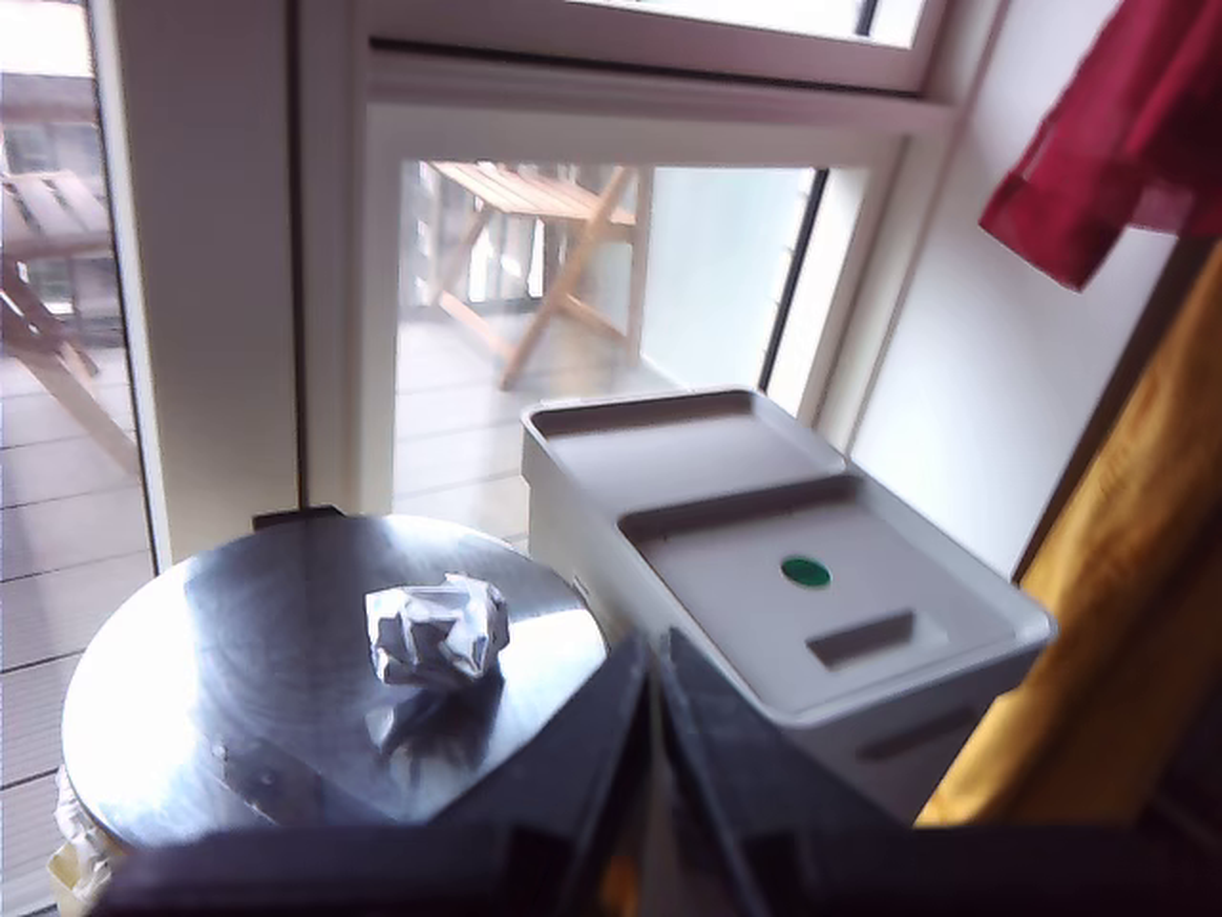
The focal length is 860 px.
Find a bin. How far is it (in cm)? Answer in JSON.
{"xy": [764, 650], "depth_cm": 51.7}
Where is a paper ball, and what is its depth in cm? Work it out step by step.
Pixel: (438, 633)
Edge pixels: (371, 643), (509, 624)
Size in the image = √((509 − 371)² + (643 − 624)²) = 139 px
Physical size ≈ 7.2 cm
Depth = focal length × physical size / size in the image = 860 × 7.2 / 139 = 44.5 cm
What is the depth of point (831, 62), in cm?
92.0
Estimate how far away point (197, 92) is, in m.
0.545
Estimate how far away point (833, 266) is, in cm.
116.4
